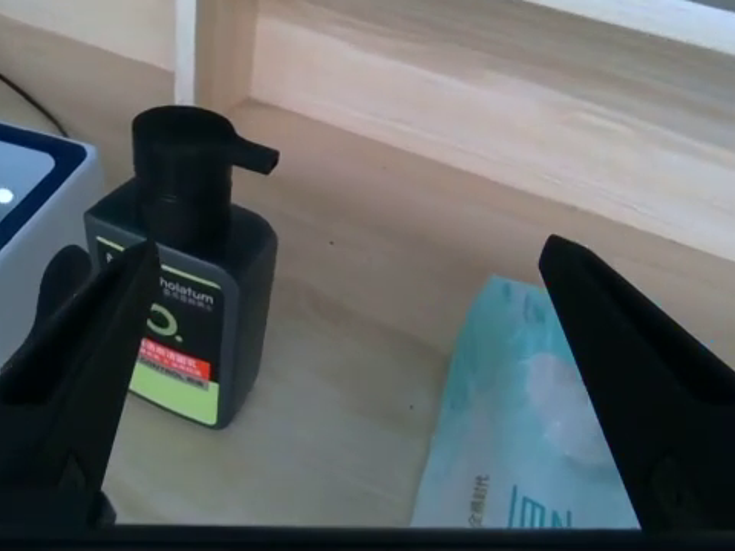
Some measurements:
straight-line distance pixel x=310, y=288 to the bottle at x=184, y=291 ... 0.133 metres
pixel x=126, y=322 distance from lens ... 0.095 metres
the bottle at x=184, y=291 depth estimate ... 0.173 metres
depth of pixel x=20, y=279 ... 0.207 metres
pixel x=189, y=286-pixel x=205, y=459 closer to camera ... pixel x=189, y=286
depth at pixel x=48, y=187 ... 0.222 metres
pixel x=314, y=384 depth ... 0.255 metres
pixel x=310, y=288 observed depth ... 0.303 metres
